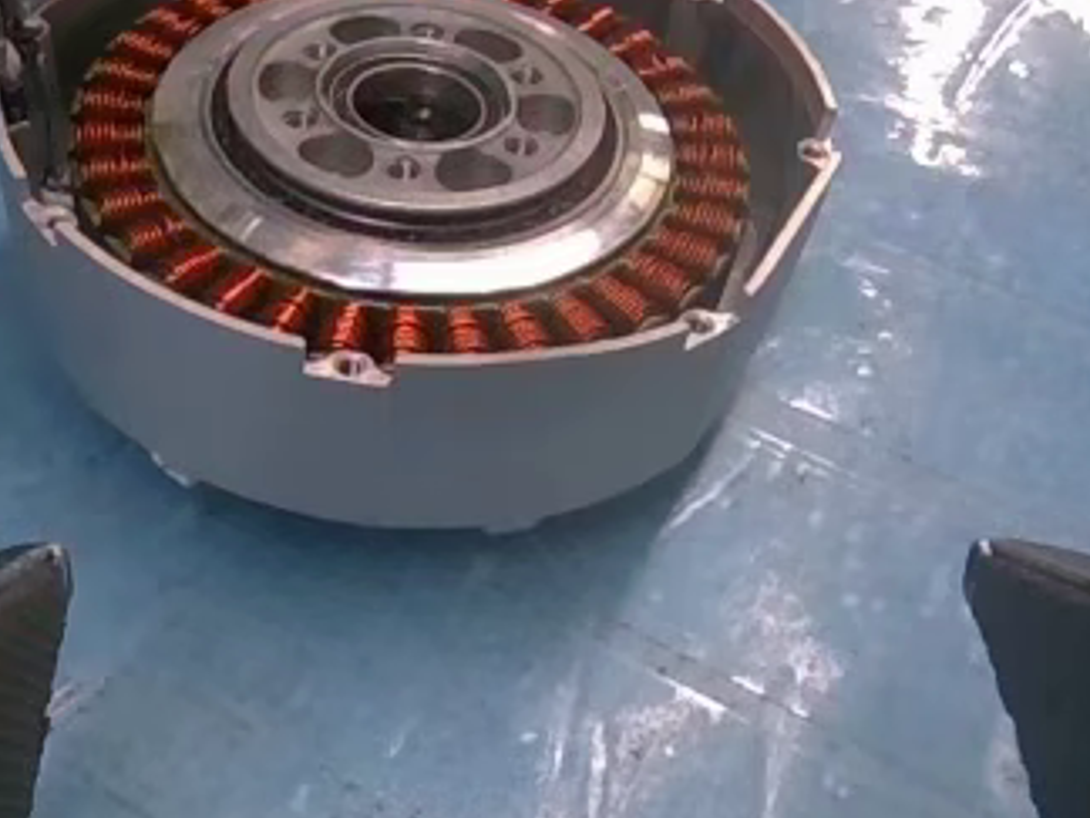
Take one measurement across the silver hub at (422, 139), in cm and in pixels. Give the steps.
Actual size ≈ 5.9 cm
Edges: (153, 139), (667, 139)
Apparent size = 667 − 153 = 514 px
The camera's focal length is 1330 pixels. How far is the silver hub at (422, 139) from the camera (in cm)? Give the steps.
Distance from the camera = focal length × actual size ÷ apparent size = 1330 × 5.9 ÷ 514 = 15.3 cm
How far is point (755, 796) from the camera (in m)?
0.133
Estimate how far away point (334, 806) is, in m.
0.128
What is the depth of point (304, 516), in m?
0.150
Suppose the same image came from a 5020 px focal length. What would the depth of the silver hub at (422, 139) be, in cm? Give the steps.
Distance from the camera = focal length × actual size ÷ apparent size = 5020 × 5.9 ÷ 514 = 57.6 cm
